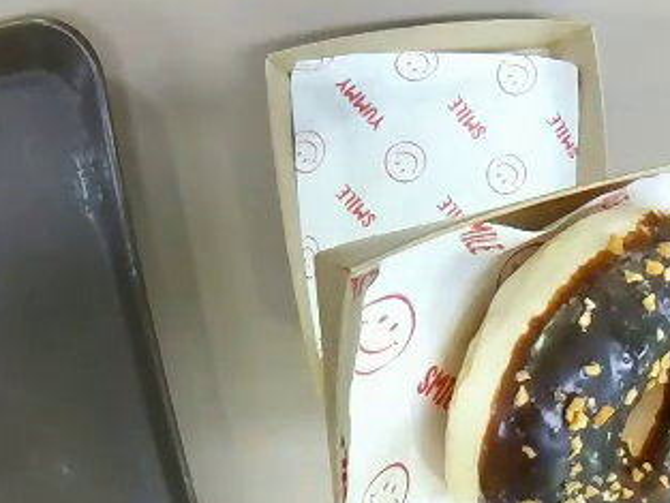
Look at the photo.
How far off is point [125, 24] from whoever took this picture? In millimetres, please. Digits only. 309
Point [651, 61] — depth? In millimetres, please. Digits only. 325
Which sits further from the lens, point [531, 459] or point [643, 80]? point [643, 80]
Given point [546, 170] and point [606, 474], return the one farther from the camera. point [546, 170]
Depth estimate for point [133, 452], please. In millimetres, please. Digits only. 351
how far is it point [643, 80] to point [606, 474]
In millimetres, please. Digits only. 228
